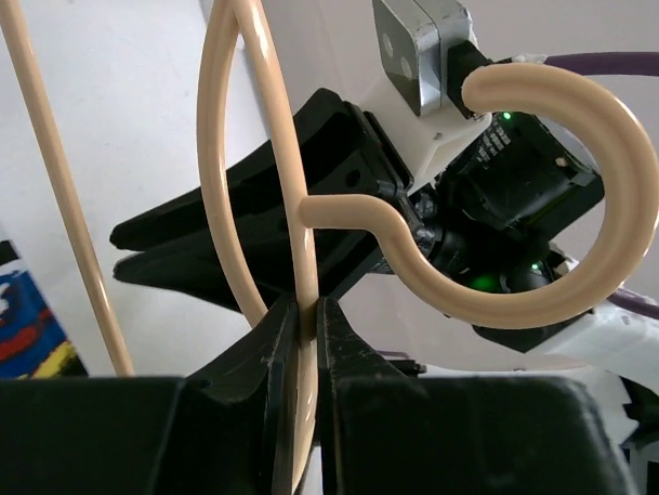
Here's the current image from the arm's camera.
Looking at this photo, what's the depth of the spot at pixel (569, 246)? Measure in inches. 24.1 inches
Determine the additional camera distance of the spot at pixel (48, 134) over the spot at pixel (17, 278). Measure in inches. 2.0 inches
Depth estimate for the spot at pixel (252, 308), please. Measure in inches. 5.5 inches
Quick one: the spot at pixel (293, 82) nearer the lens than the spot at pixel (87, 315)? no
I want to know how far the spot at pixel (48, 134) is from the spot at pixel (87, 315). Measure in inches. 3.9 inches
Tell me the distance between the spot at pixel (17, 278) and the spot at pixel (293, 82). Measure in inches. 20.4 inches
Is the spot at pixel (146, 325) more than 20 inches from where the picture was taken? no
